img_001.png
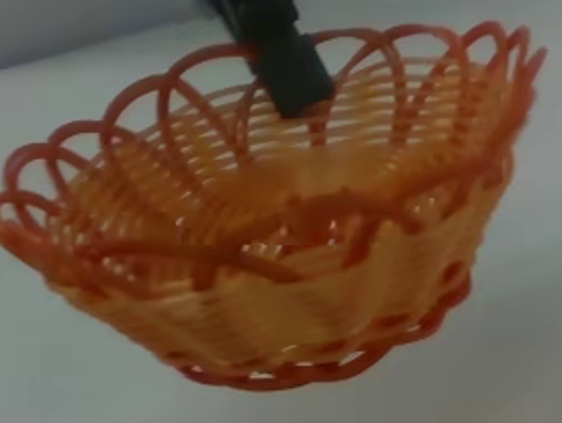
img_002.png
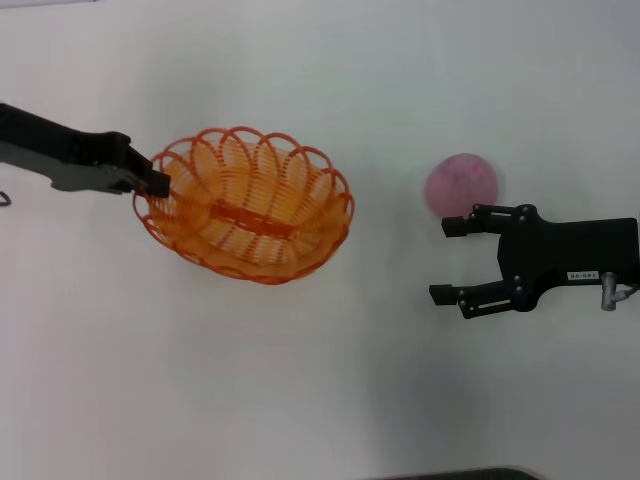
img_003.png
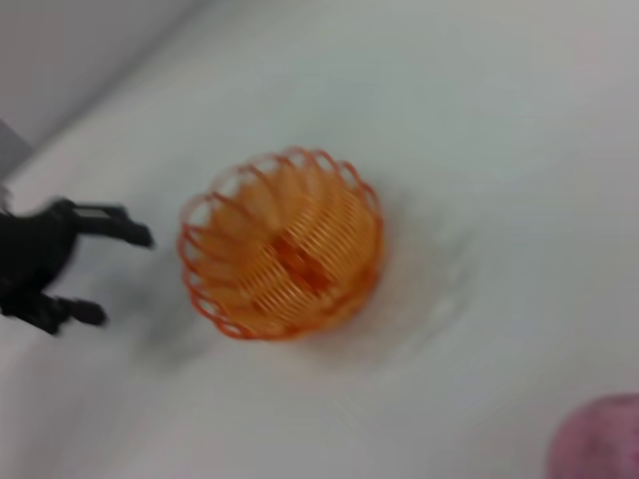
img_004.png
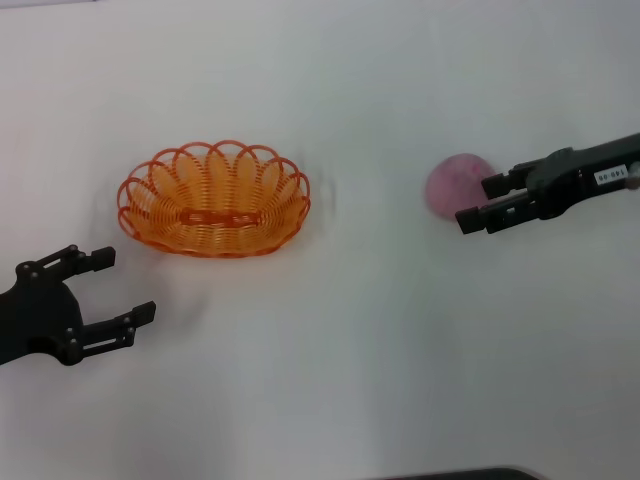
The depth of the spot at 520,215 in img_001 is 508 mm.
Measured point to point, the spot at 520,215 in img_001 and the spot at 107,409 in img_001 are 191 mm apart.
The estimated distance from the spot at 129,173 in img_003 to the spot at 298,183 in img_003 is 287 mm.
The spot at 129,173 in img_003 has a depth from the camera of 644 mm.
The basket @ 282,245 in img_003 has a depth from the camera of 421 mm.
